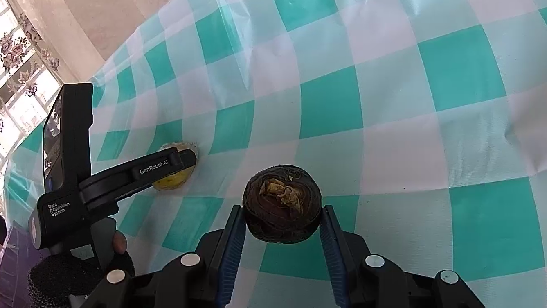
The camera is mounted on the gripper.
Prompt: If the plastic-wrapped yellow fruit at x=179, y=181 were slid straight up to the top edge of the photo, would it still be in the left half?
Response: Yes.

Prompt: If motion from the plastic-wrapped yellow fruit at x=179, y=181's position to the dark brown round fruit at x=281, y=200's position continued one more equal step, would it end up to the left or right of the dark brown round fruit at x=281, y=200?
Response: Right.

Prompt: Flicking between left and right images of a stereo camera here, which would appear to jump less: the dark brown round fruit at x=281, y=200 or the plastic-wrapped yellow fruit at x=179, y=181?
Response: The plastic-wrapped yellow fruit.

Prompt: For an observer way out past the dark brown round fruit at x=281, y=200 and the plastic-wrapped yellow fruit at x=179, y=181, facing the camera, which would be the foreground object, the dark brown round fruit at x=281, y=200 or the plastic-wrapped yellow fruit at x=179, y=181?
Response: The plastic-wrapped yellow fruit.

